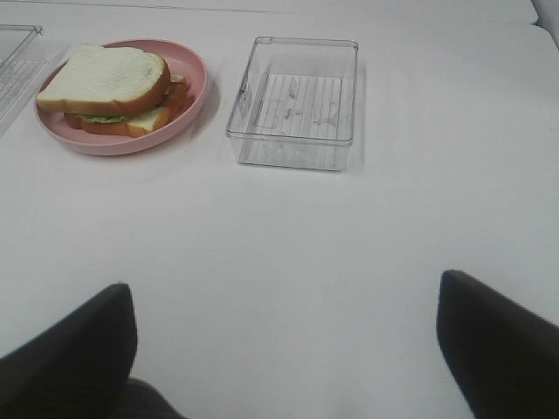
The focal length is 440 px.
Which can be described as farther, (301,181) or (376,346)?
(301,181)

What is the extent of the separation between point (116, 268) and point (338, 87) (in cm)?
34.6

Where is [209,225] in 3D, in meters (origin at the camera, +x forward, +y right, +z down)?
(0.430, -0.070, 0.031)

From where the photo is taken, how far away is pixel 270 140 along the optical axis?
0.45 m

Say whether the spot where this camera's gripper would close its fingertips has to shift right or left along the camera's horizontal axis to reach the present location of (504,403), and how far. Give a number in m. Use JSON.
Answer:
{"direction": "right", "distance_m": 0.046}

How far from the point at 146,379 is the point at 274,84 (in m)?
0.38

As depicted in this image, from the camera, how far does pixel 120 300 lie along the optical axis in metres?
0.11

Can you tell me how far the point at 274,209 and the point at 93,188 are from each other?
19.5cm

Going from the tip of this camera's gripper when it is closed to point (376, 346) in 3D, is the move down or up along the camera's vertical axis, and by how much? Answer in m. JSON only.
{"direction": "down", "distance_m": 0.090}

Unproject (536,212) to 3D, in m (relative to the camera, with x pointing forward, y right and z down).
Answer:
(0.428, 0.249, 0.018)

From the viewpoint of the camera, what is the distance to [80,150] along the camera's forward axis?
0.48 metres

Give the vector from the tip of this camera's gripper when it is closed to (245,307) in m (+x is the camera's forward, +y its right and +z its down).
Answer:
(0.253, -0.029, 0.066)

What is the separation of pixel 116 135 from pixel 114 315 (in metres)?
0.44

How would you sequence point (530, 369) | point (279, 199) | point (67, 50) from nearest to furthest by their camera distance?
point (530, 369) < point (279, 199) < point (67, 50)

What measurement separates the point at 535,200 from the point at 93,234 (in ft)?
1.43

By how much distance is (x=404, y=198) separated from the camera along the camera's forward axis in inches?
17.50

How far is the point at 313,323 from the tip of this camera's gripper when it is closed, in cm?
25.5

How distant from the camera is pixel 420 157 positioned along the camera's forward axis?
0.48 metres

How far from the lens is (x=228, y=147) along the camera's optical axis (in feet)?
1.65

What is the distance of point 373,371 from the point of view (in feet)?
1.10

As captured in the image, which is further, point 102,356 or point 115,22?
point 115,22

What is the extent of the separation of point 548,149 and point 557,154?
0.01m

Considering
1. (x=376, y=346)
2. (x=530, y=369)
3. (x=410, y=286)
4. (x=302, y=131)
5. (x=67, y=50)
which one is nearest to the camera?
(x=530, y=369)

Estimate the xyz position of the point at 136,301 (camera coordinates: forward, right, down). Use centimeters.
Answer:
(38.1, -12.4, 9.3)

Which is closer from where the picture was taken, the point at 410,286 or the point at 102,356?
the point at 102,356

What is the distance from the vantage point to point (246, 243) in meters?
0.41

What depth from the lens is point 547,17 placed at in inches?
25.13
